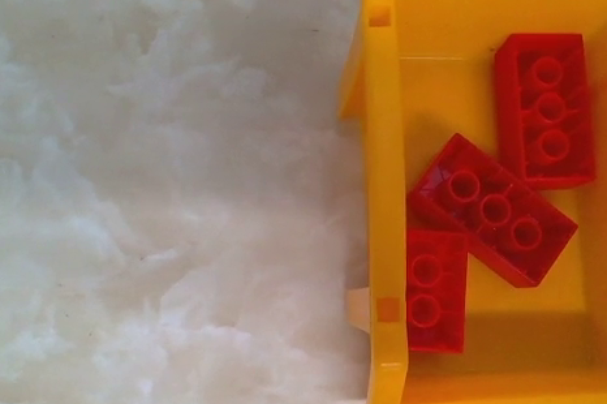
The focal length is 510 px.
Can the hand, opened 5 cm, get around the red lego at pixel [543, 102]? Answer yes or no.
Yes
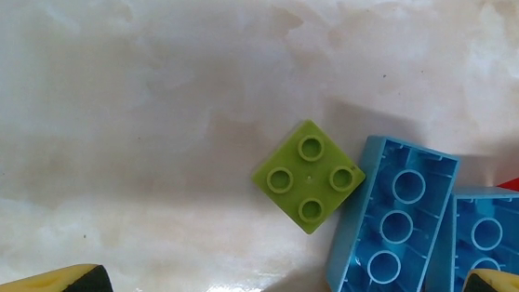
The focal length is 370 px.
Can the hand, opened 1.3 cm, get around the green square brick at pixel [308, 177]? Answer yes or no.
No
